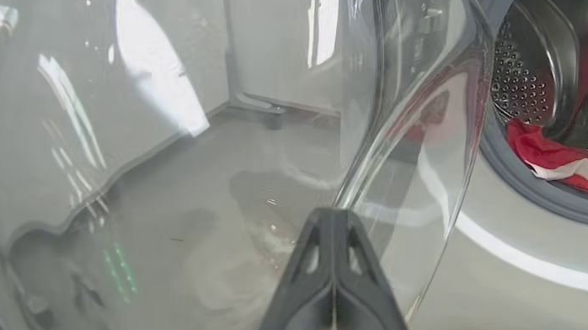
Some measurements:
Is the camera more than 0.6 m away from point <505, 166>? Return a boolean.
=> false
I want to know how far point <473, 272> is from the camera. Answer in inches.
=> 19.0
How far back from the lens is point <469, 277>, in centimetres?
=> 49.1
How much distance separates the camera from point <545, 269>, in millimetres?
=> 430
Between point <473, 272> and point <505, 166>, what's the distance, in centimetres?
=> 15.0
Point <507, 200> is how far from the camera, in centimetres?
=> 42.3
